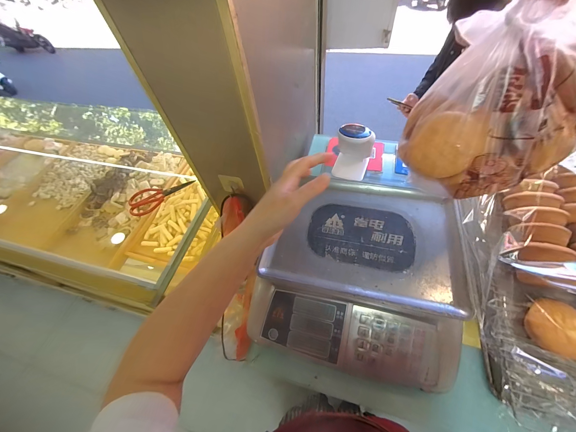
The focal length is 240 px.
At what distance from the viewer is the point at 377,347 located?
1.280 feet

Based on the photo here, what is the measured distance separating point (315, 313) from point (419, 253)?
208 millimetres

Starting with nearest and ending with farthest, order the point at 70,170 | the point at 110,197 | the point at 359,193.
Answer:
the point at 359,193, the point at 110,197, the point at 70,170

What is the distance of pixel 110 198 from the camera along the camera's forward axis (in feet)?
3.297

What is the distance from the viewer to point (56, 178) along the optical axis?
1.095 metres

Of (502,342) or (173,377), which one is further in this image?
(502,342)

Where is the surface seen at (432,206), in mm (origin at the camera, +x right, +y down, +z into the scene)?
(282, -18, 473)

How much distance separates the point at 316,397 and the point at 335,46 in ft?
4.362

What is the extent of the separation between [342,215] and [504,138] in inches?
10.55

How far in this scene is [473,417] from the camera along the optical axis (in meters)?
0.388

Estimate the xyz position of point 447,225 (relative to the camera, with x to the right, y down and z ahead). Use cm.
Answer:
(28.7, 1.7, 43.7)

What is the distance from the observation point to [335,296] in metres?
0.391

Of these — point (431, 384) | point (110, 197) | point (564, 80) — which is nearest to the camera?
point (564, 80)

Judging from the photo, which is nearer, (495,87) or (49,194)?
(495,87)

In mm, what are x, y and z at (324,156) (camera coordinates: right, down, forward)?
(49, -78, 318)

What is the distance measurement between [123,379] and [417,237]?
0.465 metres

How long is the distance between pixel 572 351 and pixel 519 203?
251mm

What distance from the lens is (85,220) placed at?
96.4cm

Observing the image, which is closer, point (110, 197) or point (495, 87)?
point (495, 87)

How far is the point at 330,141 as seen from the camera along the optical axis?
0.748m

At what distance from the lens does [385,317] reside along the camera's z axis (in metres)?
0.393

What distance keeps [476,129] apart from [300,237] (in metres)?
0.298

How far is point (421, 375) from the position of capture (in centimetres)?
37.5
